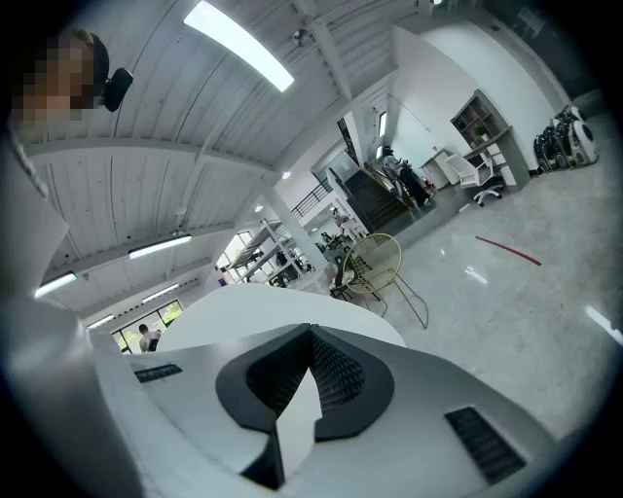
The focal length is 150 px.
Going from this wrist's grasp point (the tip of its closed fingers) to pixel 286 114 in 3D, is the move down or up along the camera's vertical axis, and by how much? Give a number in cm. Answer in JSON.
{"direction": "up", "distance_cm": 207.7}

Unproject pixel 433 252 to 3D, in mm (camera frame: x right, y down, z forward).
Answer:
(1502, 43, 1513)

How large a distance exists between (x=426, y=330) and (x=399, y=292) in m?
0.632

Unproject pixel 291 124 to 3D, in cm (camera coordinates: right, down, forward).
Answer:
(-33.3, -204.9, 199.8)

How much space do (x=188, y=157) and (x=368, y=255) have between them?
9.878 ft

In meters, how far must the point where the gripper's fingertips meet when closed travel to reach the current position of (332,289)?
1.601

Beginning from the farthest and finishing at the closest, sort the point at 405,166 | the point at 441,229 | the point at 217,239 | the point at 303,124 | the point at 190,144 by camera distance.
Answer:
the point at 217,239 > the point at 405,166 > the point at 303,124 > the point at 441,229 > the point at 190,144

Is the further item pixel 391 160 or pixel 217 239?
pixel 217 239

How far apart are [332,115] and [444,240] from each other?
2630 millimetres

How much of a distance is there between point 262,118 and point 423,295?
9.242ft

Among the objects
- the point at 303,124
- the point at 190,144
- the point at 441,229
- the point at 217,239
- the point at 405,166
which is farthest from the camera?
the point at 217,239

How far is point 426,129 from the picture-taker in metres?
2.143

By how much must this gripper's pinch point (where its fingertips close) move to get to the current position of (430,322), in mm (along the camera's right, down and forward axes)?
(846, 467, 701)

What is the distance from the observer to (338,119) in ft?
7.002

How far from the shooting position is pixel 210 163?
1706 millimetres

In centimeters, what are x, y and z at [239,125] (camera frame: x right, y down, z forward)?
(-94.1, -161.6, 148.4)

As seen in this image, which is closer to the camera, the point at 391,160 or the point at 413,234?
the point at 413,234

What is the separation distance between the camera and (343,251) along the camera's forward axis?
2.584 m

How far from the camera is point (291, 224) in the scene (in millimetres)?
2887

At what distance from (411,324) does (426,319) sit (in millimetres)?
124

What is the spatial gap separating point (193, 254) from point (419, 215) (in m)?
5.459

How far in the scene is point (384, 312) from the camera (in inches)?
50.03

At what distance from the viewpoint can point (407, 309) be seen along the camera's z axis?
42.91 inches

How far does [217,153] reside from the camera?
158.0 cm

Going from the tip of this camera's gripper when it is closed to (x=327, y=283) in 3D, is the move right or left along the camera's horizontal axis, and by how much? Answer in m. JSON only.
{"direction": "right", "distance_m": 0.189}

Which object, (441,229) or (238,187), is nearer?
(441,229)

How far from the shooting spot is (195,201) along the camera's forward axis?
209.5 centimetres
